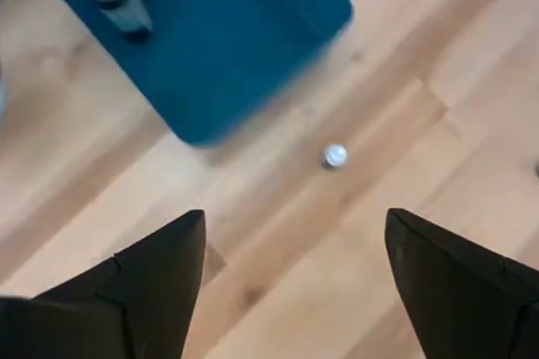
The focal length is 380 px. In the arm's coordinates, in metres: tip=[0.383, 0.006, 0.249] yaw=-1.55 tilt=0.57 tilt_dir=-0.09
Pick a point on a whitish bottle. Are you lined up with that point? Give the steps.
Whitish bottle: at (335, 156)
Spot straight below the gripper: (256, 241)
Gap right in the image ~ 0.067 m
Gap up in the image ~ 0.072 m
Image right, in the arm's axes = (cos(yaw), sin(yaw)) = (cos(-1.55), sin(-1.55)) = (0.021, -1.000)
Image up, in the arm's axes = (-sin(yaw), cos(yaw)) = (1.000, 0.021)
Move = gap right * image right + gap up * image up = 0.067 * (0.021, -1.000) + 0.072 * (1.000, 0.021) = (0.073, -0.065) m
Target = tip + move = (0.383, 0.006) + (0.073, -0.065) = (0.456, -0.059) m
Distance to move = sqrt(0.073**2 + (-0.065)**2) = 0.098 m
Lined up (within 0.02 m)? 0.098 >= 0.02, so no
